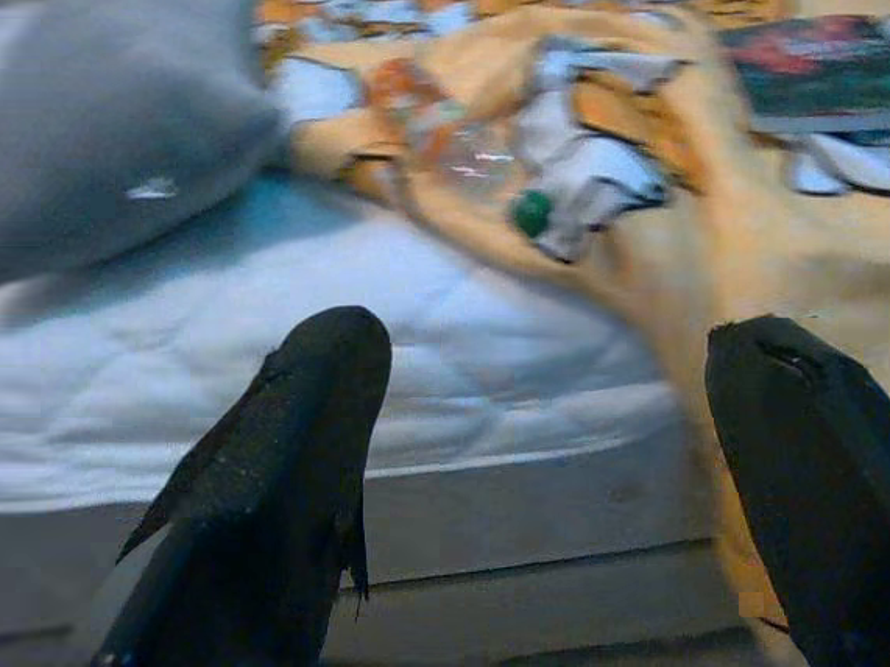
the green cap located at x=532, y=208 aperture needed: 2.8 cm
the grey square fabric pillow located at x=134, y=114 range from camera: 42.0 cm
